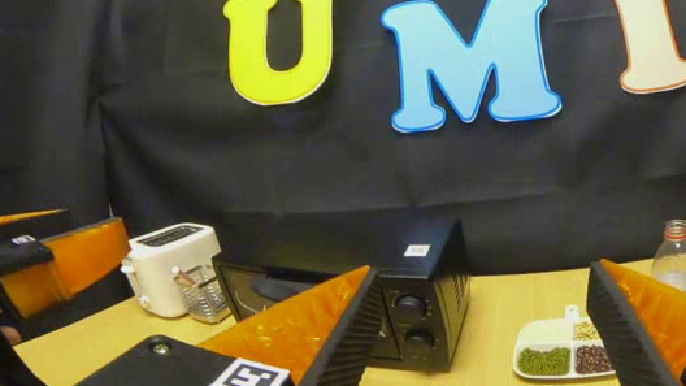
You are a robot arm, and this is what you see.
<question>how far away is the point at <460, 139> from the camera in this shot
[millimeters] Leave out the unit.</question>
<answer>755</answer>
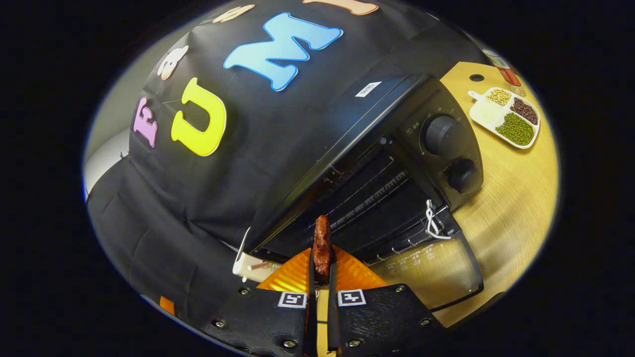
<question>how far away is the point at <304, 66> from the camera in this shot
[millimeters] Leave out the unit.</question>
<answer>326</answer>
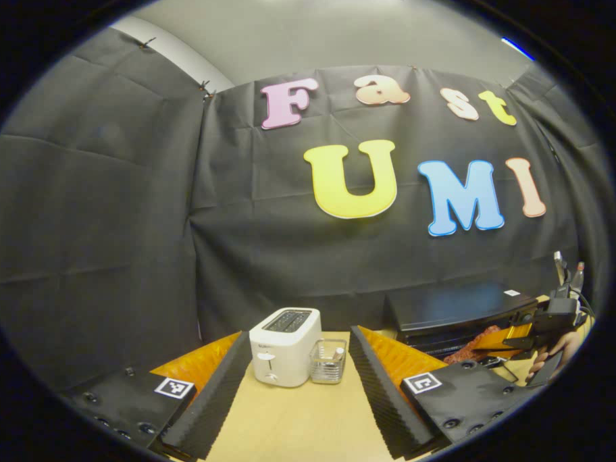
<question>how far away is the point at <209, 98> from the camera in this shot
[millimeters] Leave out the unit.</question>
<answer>1021</answer>
